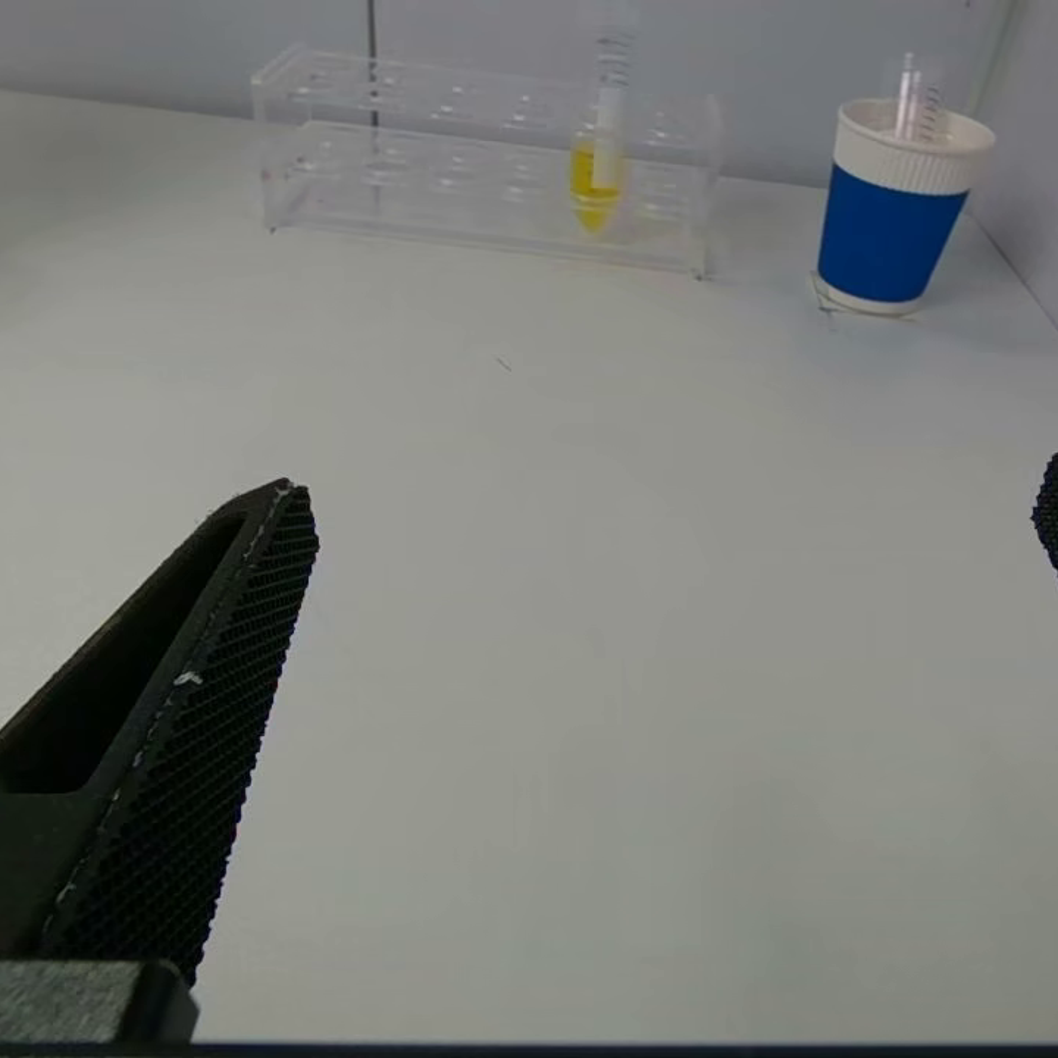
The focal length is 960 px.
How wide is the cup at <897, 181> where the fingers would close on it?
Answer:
The real-world width of the cup at <897, 181> is close to 63 millimeters.
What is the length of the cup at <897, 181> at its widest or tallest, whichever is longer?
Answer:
The longest measurement of the cup at <897, 181> is around 88 millimeters.
